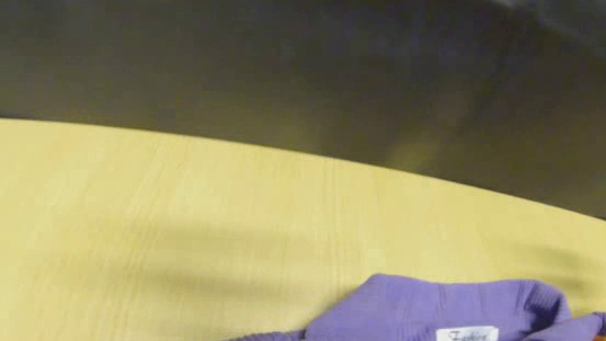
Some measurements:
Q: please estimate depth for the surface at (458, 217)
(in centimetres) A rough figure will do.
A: 28 cm
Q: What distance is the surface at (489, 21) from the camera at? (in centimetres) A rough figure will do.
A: 20 cm
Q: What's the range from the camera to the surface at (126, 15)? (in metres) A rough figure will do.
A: 0.21 m
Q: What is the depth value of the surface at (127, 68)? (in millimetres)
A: 248 mm
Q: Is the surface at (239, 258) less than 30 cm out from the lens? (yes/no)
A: Yes
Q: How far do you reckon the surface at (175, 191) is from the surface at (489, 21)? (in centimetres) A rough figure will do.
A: 27 cm
